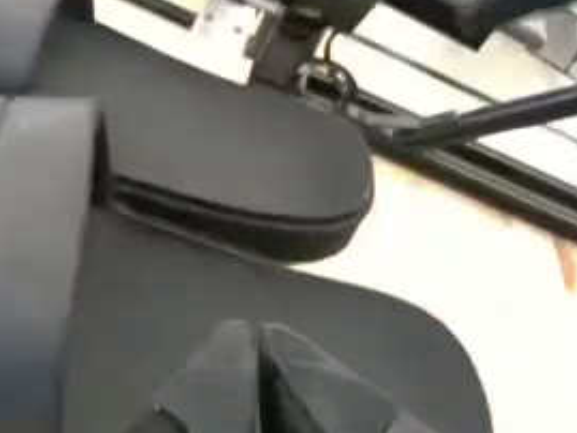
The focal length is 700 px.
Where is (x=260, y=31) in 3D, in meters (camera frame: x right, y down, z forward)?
(-0.026, -0.160, 0.605)

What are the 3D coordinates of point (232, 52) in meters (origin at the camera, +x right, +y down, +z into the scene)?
(-0.053, -0.151, 0.643)

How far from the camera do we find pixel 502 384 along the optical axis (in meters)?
0.533

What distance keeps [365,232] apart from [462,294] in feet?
0.305

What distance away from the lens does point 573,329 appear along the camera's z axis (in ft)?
2.043

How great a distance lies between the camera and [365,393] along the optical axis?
8.0 centimetres

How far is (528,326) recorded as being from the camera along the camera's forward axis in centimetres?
60.0

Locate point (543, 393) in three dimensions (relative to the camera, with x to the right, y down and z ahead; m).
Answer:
(0.189, 0.133, 0.548)

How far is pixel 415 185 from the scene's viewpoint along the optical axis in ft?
2.275

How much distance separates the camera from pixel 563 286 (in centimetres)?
66.9

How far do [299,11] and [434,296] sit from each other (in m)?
0.256

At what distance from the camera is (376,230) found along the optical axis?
611 millimetres

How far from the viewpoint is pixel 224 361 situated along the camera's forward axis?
87 millimetres

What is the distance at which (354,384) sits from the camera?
0.082 metres
